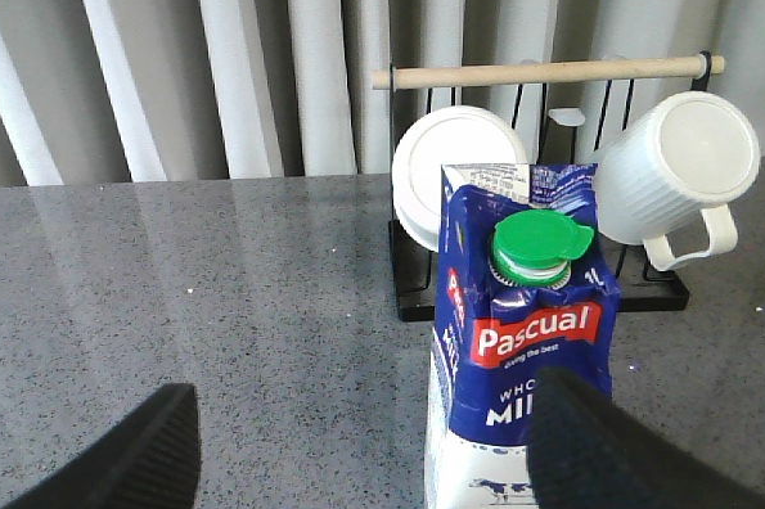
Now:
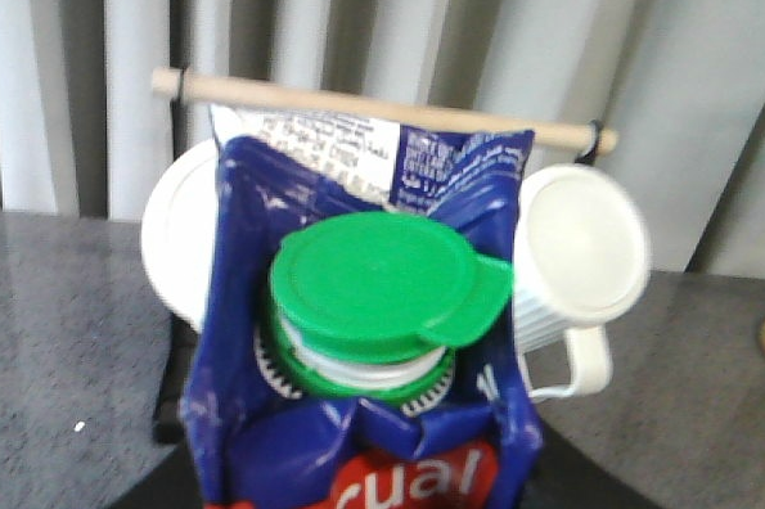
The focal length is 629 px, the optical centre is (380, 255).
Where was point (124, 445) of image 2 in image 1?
[382, 324]
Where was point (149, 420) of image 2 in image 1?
[393, 308]
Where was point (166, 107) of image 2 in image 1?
[344, 86]
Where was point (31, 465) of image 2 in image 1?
[329, 340]
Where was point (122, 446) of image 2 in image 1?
[381, 324]
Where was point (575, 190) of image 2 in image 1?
[696, 108]
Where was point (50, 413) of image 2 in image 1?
[327, 309]
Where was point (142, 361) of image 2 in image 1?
[372, 273]
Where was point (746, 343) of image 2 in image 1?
out of view
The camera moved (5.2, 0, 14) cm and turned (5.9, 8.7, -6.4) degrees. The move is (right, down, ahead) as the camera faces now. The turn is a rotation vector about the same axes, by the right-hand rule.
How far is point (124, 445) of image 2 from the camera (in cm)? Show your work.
Match in image 1: (382, 324)
Lens distortion: small
With the camera's turn undone = (382, 324) rotated by (-5.9, -8.7, 6.4) degrees = (273, 386)
Disparity in x = 273 − 124 = 149 px
Pixels from centre = 273 − 380 = -107 px
Depth = (focal length × move right − pixels from centre × move ahead) / disparity = (629 × 5.2 − (-107) × 14) / 149 = (3270.8 − (-1498)) / 149 = 4768.8 / 149 = 32.0 cm
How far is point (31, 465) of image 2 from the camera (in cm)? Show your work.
Match in image 1: (329, 340)
Lens distortion: small
With the camera's turn undone = (329, 340) rotated by (-5.9, -8.7, 6.4) degrees = (216, 398)
Disparity in x = 216 − 31 = 185 px
Pixels from centre = 216 − 380 = -164 px
Depth = (focal length × move right − pixels from centre × move ahead) / disparity = (629 × 5.2 − (-164) × 14) / 185 = (3270.8 − (-2296)) / 185 = 5566.8 / 185 = 30.1 cm
